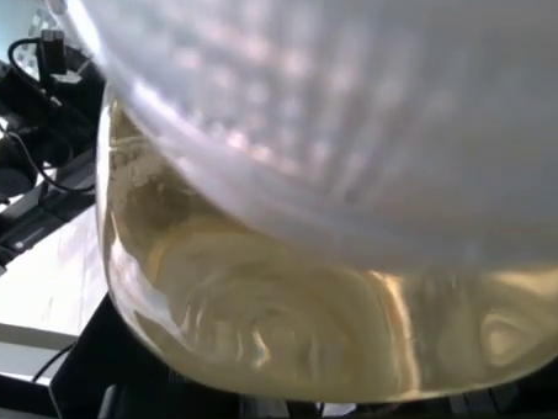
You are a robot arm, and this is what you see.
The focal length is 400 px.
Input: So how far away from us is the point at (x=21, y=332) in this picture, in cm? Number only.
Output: 151.7
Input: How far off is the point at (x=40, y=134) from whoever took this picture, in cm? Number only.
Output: 52.2
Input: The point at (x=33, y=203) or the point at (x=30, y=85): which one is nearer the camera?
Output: point at (x=30, y=85)
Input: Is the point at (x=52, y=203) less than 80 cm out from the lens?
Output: yes
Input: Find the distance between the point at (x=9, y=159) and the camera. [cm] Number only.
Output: 53.8
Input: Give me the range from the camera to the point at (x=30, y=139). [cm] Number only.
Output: 52.4
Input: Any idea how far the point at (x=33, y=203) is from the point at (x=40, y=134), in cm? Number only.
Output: 12.7
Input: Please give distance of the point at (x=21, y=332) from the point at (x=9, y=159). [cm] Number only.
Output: 128.7
